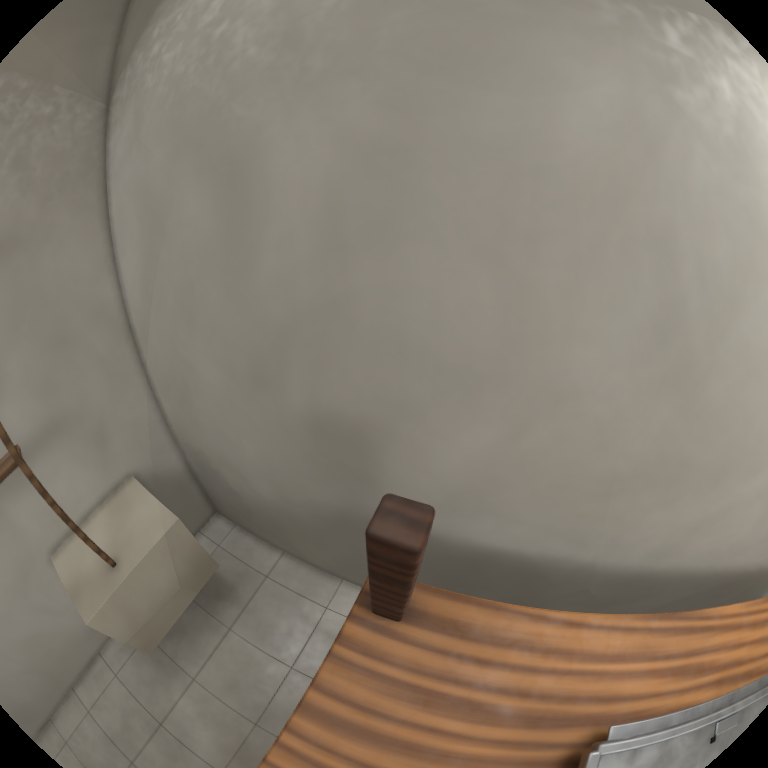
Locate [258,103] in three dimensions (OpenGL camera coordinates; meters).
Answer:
(-0.196, 0.438, -0.295)

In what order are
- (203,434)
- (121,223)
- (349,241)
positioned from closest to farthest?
(349,241) → (121,223) → (203,434)

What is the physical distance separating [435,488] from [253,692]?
1082mm

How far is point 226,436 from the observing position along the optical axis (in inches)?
31.13

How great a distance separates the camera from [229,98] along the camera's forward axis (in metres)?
0.297

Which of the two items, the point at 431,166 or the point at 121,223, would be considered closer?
the point at 431,166

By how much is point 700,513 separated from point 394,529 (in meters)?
0.682

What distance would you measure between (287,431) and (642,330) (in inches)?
26.78

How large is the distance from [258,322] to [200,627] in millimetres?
1258

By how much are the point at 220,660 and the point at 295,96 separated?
5.292ft

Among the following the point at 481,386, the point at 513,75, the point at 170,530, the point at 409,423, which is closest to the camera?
the point at 513,75

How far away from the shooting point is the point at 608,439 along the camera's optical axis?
371mm

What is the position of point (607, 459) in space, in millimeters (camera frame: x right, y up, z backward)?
(363, -123, -386)

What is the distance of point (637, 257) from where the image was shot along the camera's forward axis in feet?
0.803

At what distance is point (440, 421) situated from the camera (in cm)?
47.4

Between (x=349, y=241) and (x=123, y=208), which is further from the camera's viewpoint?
(x=123, y=208)

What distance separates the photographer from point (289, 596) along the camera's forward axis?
0.988m

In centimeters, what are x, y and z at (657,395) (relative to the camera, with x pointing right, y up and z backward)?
(39.1, -1.6, -30.6)

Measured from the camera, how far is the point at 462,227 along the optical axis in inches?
12.52

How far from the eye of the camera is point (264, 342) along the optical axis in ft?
1.756

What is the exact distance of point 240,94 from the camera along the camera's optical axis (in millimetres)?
290

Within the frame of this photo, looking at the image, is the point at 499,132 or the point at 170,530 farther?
the point at 170,530

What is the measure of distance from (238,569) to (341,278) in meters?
1.312
